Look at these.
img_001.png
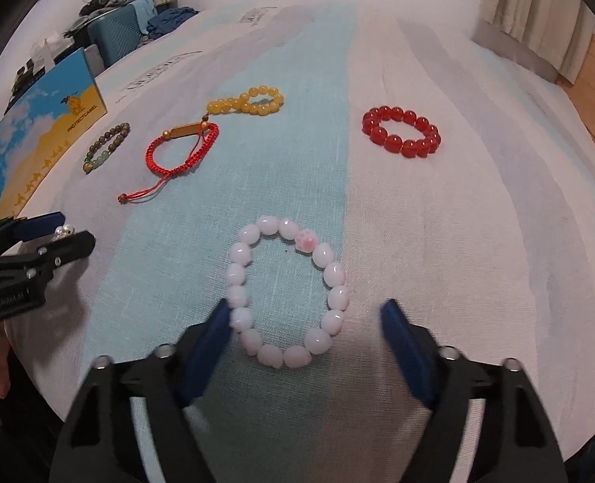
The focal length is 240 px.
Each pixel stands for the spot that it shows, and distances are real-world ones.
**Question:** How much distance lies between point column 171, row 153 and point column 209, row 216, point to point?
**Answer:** 8.0 centimetres.

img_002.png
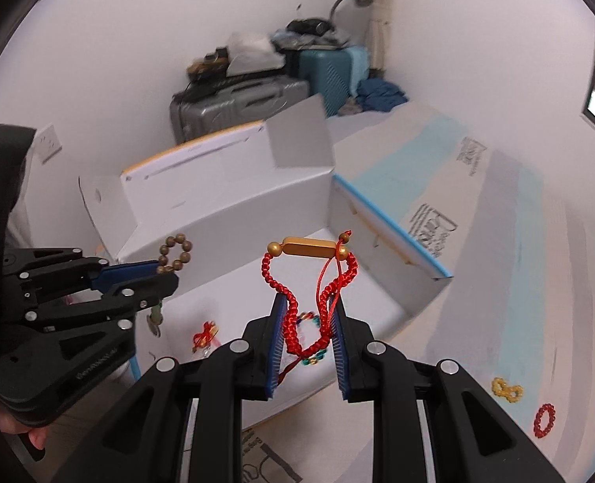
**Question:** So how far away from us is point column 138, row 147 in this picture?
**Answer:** 66.7 centimetres.

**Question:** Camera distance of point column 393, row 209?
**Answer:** 49.3 centimetres.

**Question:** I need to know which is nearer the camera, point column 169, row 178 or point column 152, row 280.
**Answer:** Point column 152, row 280.

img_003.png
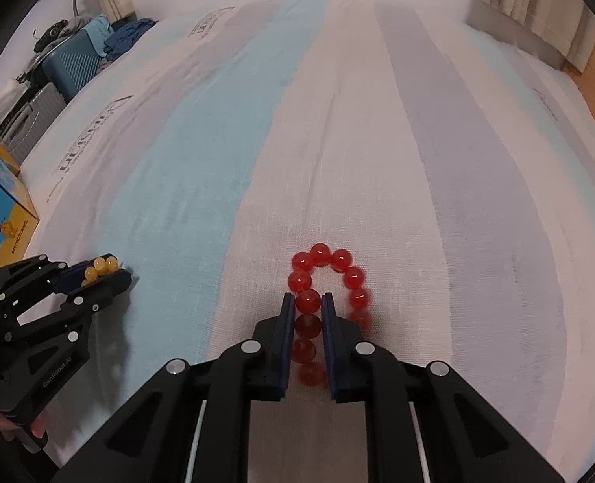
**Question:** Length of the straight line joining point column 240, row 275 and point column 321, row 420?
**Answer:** 10.1 centimetres.

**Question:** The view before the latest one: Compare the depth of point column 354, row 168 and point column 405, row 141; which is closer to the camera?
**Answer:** Point column 354, row 168.

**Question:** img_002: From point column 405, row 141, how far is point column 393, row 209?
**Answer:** 38.8 centimetres.

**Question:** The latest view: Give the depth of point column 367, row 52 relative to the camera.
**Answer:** 32.3 centimetres.

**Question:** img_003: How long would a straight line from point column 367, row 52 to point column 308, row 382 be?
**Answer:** 47.9 centimetres.

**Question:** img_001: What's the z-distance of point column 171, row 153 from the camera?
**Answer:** 16.8 centimetres.

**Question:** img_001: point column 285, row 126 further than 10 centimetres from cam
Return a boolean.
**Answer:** True

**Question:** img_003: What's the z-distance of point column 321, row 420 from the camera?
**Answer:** 10.9 centimetres.

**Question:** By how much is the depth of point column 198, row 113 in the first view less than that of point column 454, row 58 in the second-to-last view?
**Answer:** 44.7 centimetres.

